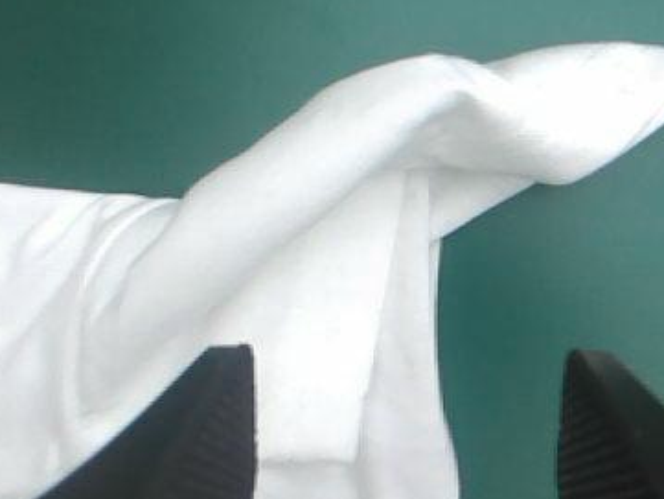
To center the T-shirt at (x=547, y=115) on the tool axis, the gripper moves 0.036 metres to the right and 0.007 metres up.
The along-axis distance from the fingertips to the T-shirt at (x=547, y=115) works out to 0.113 metres.
